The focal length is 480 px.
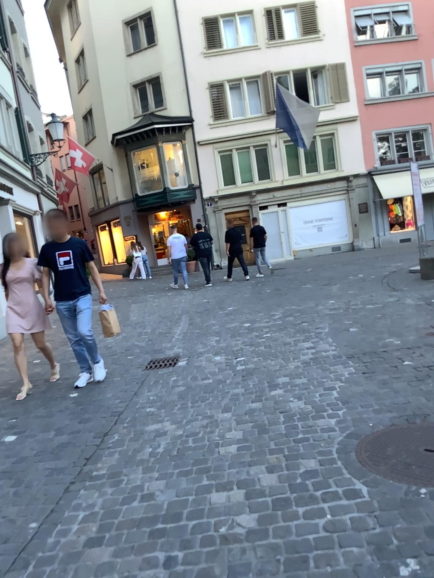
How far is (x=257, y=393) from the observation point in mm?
3791

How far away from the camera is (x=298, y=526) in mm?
2014

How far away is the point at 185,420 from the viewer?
3.48m

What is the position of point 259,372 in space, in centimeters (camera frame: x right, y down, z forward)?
(40, 81, 432)

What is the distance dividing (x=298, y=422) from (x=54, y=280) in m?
2.80

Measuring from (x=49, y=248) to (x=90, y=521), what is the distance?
2957 mm

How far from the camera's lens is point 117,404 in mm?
4066

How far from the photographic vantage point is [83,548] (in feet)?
6.95

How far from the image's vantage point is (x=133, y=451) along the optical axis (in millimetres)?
3070

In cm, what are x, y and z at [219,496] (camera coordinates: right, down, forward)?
(2, 105, 236)

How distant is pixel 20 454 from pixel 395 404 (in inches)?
99.7

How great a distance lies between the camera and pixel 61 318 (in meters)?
4.80

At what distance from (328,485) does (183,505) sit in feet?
2.30

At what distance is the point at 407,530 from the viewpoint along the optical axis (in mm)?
1870

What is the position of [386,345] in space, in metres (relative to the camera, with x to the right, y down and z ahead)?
(1.57, 0.58, 4.43)

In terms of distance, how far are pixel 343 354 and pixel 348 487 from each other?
7.33 feet

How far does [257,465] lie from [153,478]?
58cm

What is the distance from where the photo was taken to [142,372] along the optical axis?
4.99m
